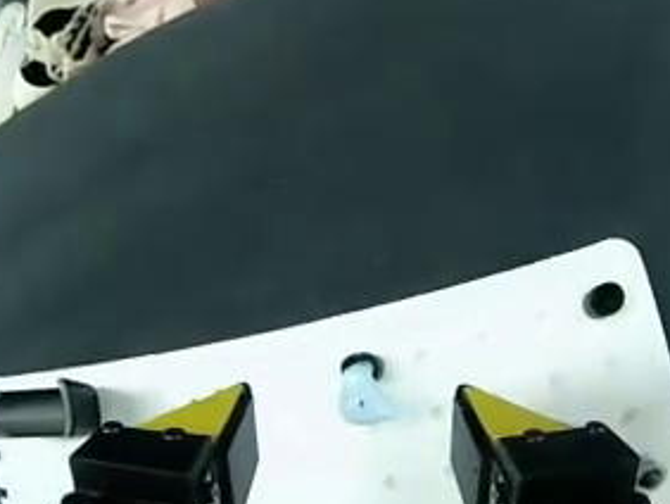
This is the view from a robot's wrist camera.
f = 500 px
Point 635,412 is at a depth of 13.7 cm.
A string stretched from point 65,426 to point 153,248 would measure 8.6 cm.
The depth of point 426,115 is 19.0 cm.
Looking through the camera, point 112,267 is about 21.4 cm away.
